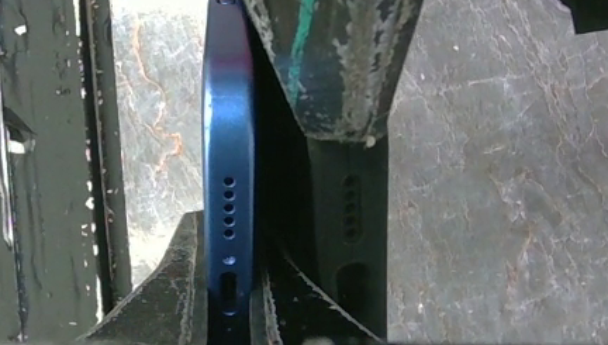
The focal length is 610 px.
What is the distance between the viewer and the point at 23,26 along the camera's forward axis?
1.294ft

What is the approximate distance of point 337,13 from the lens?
61 millimetres

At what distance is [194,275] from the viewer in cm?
10.3

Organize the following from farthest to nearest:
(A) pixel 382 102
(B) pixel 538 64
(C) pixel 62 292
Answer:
(C) pixel 62 292 > (B) pixel 538 64 > (A) pixel 382 102

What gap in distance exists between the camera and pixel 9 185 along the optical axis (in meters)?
0.402

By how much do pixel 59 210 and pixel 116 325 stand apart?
352 mm

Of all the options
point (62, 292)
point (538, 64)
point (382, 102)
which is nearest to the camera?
point (382, 102)

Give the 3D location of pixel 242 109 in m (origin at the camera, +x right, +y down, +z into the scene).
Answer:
(-0.009, -0.009, 0.085)

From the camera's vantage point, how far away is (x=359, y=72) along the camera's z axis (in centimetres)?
6.5

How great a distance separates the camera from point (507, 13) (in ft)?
1.224

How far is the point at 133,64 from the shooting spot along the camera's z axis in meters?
0.393

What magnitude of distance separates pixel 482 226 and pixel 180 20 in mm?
230

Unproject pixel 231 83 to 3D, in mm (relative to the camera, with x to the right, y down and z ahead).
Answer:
(-10, -13, 86)

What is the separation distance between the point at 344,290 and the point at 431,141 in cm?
29.5

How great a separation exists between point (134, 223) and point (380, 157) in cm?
33.7

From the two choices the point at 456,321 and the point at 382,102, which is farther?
the point at 456,321

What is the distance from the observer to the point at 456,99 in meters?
0.379

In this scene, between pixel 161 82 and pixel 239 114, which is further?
pixel 161 82

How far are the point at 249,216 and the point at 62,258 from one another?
1.168ft

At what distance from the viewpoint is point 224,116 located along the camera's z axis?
0.277 ft

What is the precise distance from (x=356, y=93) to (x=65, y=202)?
375 millimetres

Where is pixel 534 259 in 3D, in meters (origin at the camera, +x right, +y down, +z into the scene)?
(0.137, 0.052, 0.383)
